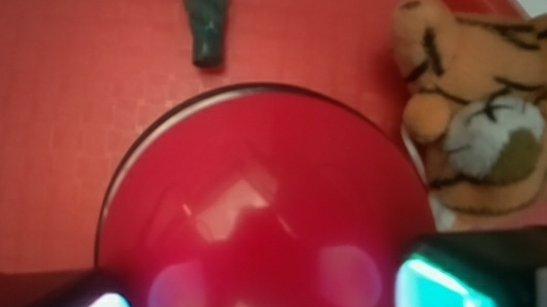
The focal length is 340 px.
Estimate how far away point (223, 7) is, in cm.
9.6
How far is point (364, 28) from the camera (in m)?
0.107
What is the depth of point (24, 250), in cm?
9.5
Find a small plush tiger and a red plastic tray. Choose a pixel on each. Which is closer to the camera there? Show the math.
Small plush tiger: pixel (494, 99), depth ~ 7.6 cm
Red plastic tray: pixel (70, 40), depth ~ 10.1 cm
Compare the depths: 7.6 < 10.1
Closer: small plush tiger
